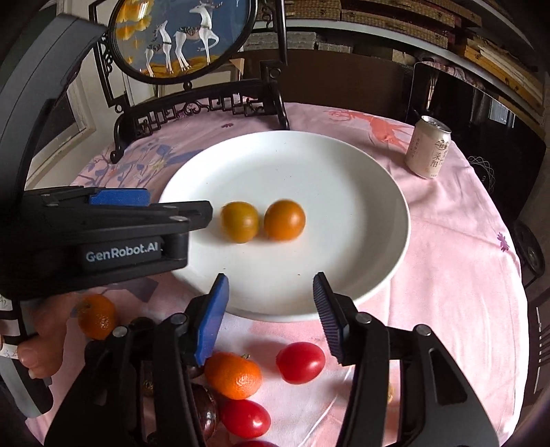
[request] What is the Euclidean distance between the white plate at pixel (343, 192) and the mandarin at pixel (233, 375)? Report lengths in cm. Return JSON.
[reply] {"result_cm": 21.6}
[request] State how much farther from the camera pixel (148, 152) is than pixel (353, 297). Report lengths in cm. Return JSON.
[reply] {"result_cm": 21.8}
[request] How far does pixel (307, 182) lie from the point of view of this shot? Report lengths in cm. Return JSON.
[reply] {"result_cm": 25.1}
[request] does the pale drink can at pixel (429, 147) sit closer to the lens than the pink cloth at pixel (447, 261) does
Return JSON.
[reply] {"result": false}
